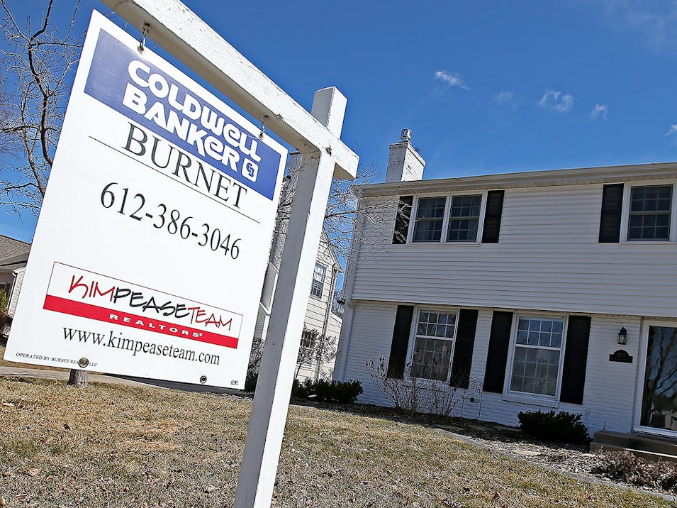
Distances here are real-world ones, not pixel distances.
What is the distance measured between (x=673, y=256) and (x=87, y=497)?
1048 cm

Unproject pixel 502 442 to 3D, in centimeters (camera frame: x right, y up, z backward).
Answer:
(252, -290, -890)

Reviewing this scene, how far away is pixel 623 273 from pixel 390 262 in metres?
4.96

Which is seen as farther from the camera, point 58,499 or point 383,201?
point 383,201

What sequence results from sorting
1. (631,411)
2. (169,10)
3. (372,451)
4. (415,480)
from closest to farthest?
1. (169,10)
2. (415,480)
3. (372,451)
4. (631,411)

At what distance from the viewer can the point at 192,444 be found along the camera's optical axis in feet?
18.7

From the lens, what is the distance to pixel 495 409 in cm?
1168

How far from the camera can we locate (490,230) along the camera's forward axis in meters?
12.7

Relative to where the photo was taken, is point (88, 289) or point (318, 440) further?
point (318, 440)

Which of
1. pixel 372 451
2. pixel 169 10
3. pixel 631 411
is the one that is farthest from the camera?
pixel 631 411

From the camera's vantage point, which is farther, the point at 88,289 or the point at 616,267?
the point at 616,267

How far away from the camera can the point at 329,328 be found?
2591cm

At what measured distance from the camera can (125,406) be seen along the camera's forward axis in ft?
24.7

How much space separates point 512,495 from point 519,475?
3.16 feet

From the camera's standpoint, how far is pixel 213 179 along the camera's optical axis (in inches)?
81.7

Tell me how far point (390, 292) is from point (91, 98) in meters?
11.9

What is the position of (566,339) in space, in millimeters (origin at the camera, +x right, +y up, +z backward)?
(4490, -1680, -11359)

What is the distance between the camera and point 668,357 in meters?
10.5

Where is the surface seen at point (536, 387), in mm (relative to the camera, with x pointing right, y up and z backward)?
(3948, -2642, -11488)

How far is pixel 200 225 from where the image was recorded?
2.03 metres

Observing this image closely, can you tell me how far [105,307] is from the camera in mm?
1761

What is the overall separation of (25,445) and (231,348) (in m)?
3.63

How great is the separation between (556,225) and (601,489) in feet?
23.7
